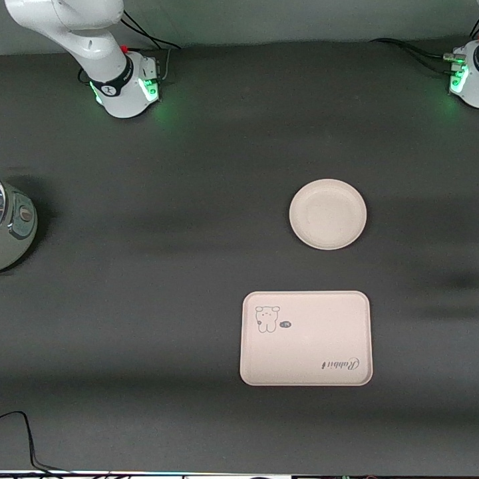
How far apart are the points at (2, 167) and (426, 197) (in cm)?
117.9
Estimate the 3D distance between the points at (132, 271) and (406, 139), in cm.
81.3
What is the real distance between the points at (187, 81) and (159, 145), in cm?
22.8
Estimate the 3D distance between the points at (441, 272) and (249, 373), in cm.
52.3
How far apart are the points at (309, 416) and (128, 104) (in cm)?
96.2
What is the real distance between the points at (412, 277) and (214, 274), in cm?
49.2
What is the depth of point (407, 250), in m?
1.089
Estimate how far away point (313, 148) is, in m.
1.200
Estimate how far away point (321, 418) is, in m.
0.968
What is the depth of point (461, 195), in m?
1.132
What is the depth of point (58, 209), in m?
1.175
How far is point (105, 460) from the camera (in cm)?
95.2
